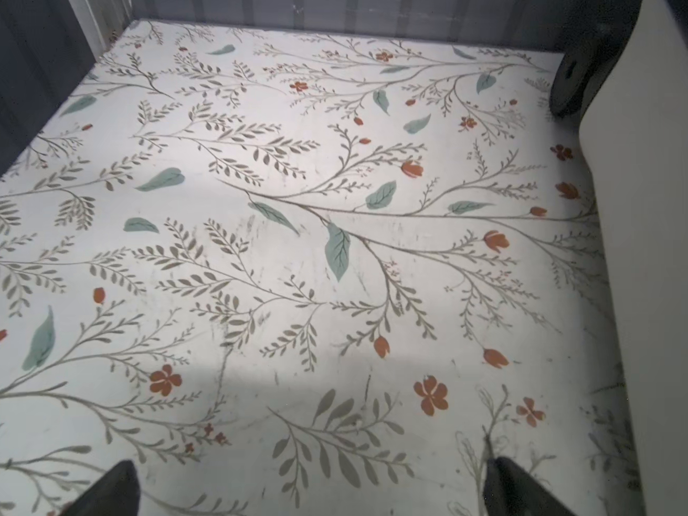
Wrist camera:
Input: Can you tell how far the surface at 207,387 is from the camera? Answer in a sentence.
Output: In camera coordinates, the surface at 207,387 has a depth of 16.1 centimetres.
Input: From the camera, how far is the surface at 178,62? Answer in a sentence.
Output: Relative to the camera, the surface at 178,62 sits at a depth of 31.9 centimetres.
Input: i need the depth for the surface at 52,49
Answer in a sentence.
Output: The depth at the surface at 52,49 is 32.7 centimetres.
Input: Is the surface at 394,412 at less than 30 centimetres from the camera? Return a boolean.
Output: True
